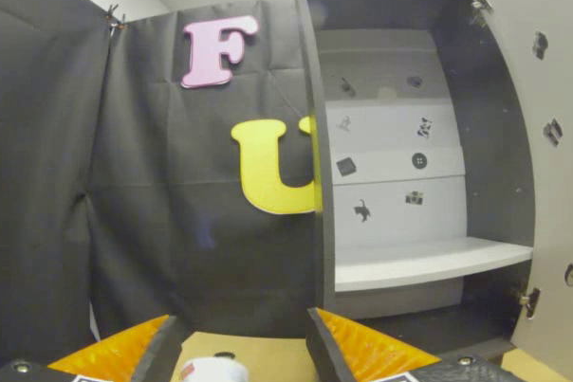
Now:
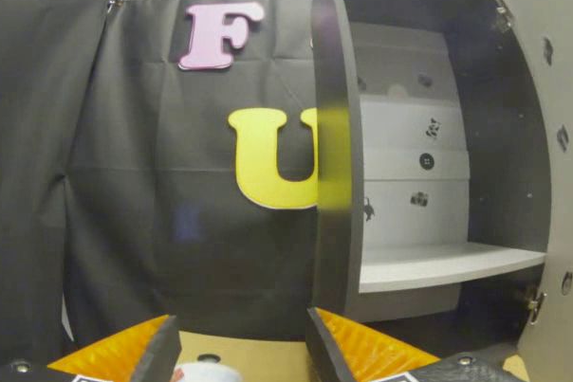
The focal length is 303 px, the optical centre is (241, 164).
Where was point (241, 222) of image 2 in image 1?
[250, 228]
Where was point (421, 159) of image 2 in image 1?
[414, 159]
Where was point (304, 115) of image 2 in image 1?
[301, 123]
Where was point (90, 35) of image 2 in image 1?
[96, 60]
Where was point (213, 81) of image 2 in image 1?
[215, 97]
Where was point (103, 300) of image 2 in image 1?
[128, 306]
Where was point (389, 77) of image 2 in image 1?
[377, 80]
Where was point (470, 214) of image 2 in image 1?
[467, 210]
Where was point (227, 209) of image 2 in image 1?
[236, 217]
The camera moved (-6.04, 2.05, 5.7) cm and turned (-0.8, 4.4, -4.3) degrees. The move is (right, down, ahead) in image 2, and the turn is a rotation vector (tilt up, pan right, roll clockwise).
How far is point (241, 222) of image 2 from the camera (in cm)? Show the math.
Same point in image 1: (250, 228)
Lens distortion: too large to triangulate
Depth by eye ≈ 86.3 cm
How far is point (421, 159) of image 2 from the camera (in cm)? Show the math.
Same point in image 1: (414, 159)
Lens distortion: too large to triangulate
Depth by eye ≈ 64.7 cm
